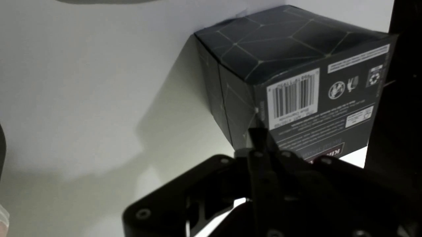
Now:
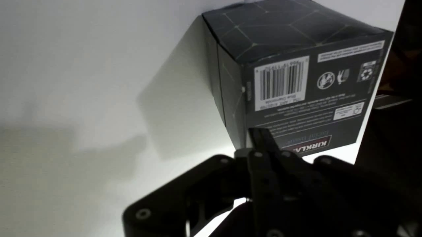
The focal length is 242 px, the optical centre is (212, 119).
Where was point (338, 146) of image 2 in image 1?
[350, 152]
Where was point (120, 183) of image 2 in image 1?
hidden
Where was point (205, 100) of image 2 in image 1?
[205, 119]
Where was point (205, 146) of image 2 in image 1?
hidden
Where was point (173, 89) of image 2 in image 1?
[171, 112]
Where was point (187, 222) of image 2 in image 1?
on the gripper
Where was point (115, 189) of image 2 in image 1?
hidden
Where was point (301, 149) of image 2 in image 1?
hidden
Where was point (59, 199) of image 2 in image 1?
out of view
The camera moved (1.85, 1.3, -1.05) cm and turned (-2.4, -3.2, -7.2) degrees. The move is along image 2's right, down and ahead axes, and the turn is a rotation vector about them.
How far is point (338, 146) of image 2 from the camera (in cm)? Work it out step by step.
Same point in image 1: (350, 152)
Lens distortion: small
With the camera's turn undone = (350, 152) rotated by (2.4, 3.2, 7.2) degrees = (363, 161)
Parallax in x = 363 - 338 = 25 px
Pixels from centre = 363 - 212 = 151 px
Depth = (focal length · move right - pixels from centre · move ahead) / parallax = (242 · 1.85 - 151 · (-1.05)) / 25 = (447.7 - (-158.55)) / 25 = 606.25 / 25 = 24.2 cm
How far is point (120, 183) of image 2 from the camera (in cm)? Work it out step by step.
Same point in image 1: hidden, so can't triangulate
Depth by eye ≈ 38.2 cm
